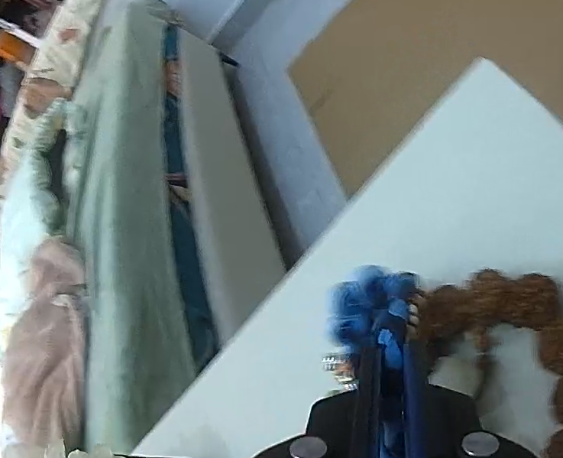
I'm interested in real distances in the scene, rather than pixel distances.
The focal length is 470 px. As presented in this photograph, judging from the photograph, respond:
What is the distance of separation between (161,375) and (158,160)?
0.451 m

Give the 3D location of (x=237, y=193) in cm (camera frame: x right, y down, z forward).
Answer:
(-9.1, -7.0, 95.3)

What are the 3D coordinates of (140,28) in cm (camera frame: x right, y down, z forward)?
(-43.8, -57.5, 125.7)

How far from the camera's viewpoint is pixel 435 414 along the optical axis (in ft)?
0.288

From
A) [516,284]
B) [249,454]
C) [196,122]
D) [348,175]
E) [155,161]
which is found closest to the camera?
[516,284]

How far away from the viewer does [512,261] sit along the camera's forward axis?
6.12 inches

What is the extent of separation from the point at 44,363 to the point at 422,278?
60.1 centimetres

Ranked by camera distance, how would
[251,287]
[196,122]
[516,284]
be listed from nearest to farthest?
[516,284] < [251,287] < [196,122]

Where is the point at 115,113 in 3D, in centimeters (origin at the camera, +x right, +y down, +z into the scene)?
(-34.3, -22.7, 89.2)

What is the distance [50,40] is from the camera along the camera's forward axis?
1.501m

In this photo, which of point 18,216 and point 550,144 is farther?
point 18,216

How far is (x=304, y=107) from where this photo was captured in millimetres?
1180

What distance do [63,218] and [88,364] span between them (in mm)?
380

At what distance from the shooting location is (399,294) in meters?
0.161

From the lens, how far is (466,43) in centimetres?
80.0

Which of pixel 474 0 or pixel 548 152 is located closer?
pixel 548 152

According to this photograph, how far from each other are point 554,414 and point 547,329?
27 millimetres

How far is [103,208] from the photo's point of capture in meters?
0.717

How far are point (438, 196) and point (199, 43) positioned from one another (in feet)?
4.879

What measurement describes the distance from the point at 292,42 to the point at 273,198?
1.742 ft

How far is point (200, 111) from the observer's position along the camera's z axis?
3.676ft

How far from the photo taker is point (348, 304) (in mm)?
170

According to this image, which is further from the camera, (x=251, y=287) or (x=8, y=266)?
(x=8, y=266)
